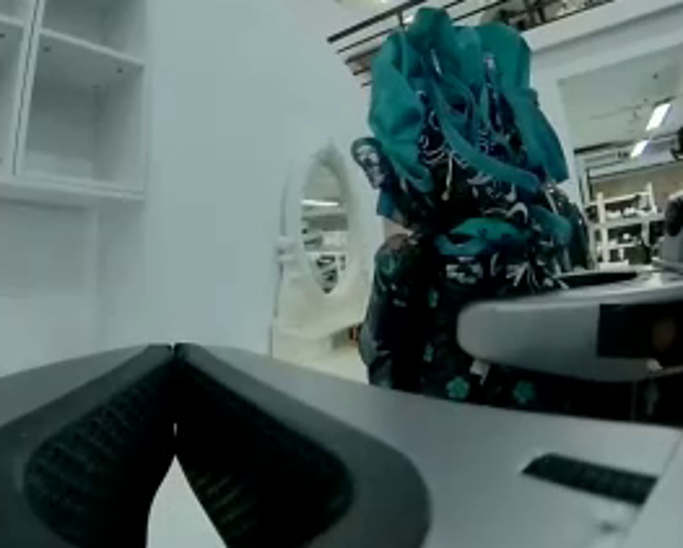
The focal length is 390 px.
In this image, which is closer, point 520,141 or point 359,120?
point 520,141

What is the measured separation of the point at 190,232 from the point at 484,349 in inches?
43.90

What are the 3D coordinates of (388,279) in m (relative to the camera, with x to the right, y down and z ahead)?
(0.021, 0.002, 0.188)

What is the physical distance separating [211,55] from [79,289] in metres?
0.945

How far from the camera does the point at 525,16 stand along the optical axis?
3744 mm

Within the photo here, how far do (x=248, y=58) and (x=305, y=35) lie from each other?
0.565 metres

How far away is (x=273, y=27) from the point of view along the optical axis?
5.103 feet

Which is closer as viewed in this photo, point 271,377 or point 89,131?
point 271,377

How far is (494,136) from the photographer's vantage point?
0.566ft

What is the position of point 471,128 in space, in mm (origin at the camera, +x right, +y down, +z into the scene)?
(58, -59, 170)

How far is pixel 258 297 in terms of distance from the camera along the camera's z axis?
1.453m

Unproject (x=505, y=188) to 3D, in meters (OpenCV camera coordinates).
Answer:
(0.069, -0.032, 0.169)

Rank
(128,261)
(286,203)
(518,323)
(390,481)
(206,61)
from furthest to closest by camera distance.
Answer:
(286,203) → (206,61) → (128,261) → (518,323) → (390,481)

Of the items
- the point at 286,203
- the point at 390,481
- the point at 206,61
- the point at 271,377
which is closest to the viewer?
the point at 390,481

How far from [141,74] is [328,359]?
1129mm

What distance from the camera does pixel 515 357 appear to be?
0.159 metres

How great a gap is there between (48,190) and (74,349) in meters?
0.461

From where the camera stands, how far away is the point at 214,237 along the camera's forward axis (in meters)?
1.242

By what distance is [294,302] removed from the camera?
1572mm

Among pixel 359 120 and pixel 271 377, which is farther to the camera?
pixel 359 120

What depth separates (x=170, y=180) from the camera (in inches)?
41.96

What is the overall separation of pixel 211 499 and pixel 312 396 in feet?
0.156

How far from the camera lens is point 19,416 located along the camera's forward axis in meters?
0.060
